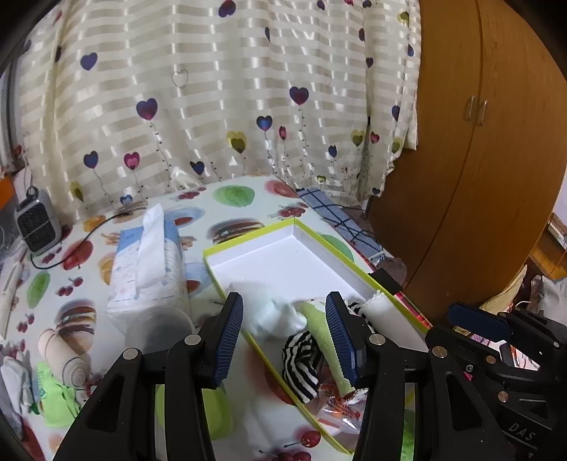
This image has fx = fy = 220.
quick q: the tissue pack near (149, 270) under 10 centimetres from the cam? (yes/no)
no
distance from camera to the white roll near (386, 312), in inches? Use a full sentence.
The white roll near (386, 312) lies at roughly 7.7 inches from the camera.
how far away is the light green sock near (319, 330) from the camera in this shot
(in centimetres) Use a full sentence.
The distance between the lens and the light green sock near (319, 330) is 17.8 centimetres.
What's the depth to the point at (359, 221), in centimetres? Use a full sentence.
The camera is separated from the point at (359, 221) by 75.4 centimetres.
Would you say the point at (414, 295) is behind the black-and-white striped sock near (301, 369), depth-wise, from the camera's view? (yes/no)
yes
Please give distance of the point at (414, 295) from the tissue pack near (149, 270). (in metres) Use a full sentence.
The point at (414, 295) and the tissue pack near (149, 270) are 1.132 metres apart.
